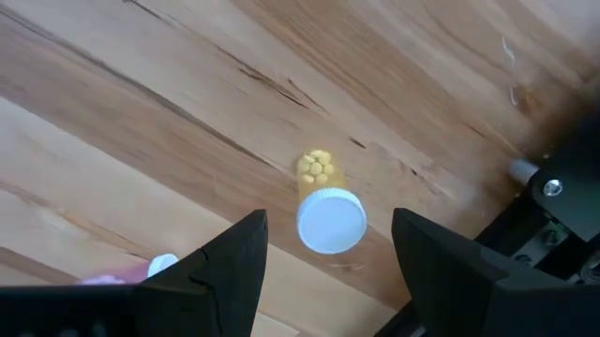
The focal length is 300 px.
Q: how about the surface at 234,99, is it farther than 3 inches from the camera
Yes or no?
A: yes
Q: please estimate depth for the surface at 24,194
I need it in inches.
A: 6.6 inches or so.
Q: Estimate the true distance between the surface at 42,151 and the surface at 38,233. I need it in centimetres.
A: Roughly 5.4 centimetres.
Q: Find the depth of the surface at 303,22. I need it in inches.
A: Close to 5.8 inches.
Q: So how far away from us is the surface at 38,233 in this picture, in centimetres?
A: The camera is 17.8 centimetres from the surface at 38,233.
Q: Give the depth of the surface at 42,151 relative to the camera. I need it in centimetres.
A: 16.0 centimetres or so.
